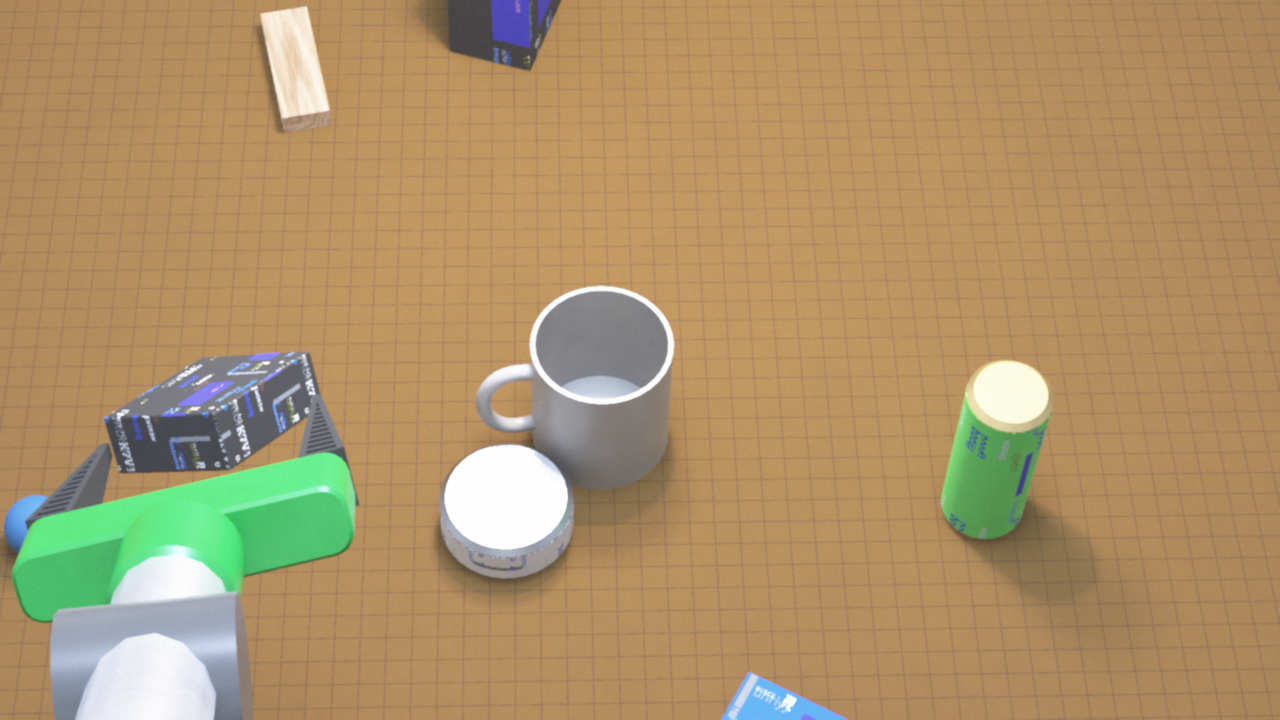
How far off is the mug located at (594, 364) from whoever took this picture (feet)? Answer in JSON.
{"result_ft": 5.4}

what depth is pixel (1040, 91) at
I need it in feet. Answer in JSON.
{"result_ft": 6.0}

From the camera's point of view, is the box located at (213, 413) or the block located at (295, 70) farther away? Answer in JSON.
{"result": "block"}

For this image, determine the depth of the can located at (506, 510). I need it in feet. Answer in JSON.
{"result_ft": 5.1}

